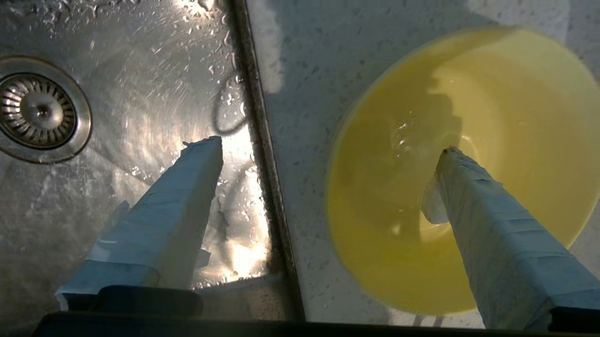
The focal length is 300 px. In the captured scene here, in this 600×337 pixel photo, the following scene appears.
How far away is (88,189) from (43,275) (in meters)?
0.138

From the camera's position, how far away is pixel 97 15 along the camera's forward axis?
0.328 metres

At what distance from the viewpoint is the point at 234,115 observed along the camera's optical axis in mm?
369

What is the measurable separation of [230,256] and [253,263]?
3.2 centimetres

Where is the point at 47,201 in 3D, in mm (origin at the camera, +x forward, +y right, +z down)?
(371, -312, 39)

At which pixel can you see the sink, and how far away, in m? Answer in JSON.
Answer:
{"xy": [140, 84], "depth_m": 0.352}

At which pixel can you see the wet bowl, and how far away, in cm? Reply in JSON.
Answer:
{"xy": [506, 116], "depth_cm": 16.5}

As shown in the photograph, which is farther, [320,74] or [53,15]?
[53,15]

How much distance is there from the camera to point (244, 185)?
392 millimetres

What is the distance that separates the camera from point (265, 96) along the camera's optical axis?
0.159 metres

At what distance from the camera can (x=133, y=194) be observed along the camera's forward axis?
384 mm

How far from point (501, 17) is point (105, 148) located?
40.5 cm

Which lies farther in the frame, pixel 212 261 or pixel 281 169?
pixel 212 261

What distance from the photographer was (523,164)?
6.68 inches

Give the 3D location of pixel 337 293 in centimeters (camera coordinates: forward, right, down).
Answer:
(18.9, 2.3, 7.7)

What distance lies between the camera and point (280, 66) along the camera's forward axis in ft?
0.511

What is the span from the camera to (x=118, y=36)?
13.24 inches

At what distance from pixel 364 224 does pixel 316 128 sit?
0.200 ft
